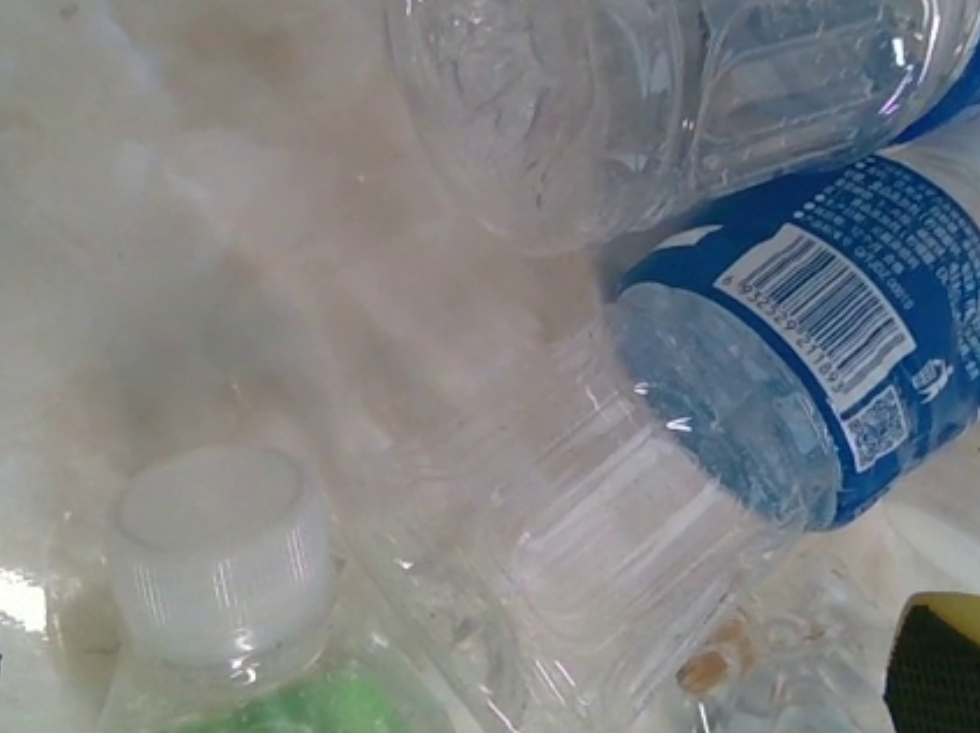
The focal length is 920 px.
Name the horizontal side of the gripper, as seen in the picture, where the blue label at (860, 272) is.
Answer:
Right
In the image, should the white cap at (221, 532) move up or down to reach the Pocari Sweat bottle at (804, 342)?
Answer:
Up
Judging by the photo, is the white cap at (221, 532) more to the left or more to the right than the Pocari Sweat bottle?
Answer:
Left
Using the white cap at (221, 532) as the anchor, which vertical direction in the image is the blue label? Answer up or down.
Answer:
Up
